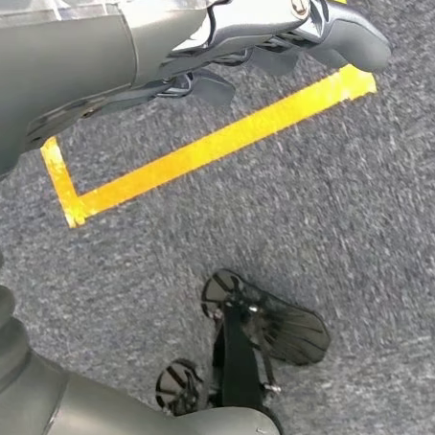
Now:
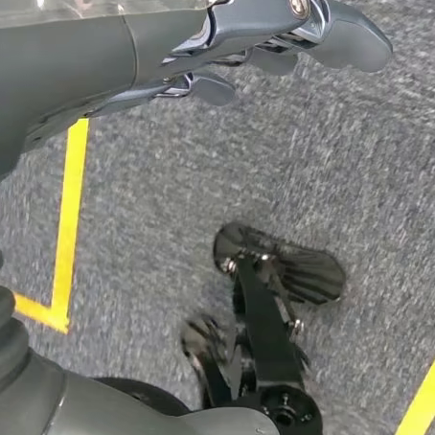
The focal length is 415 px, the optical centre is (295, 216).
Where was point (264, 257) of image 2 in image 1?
[252, 309]
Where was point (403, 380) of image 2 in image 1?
out of view
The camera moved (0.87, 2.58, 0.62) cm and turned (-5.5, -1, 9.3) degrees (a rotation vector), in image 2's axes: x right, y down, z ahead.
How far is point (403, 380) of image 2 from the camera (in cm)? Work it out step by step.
In image 1: out of view, so can't triangulate
Estimated depth: about 68.2 cm
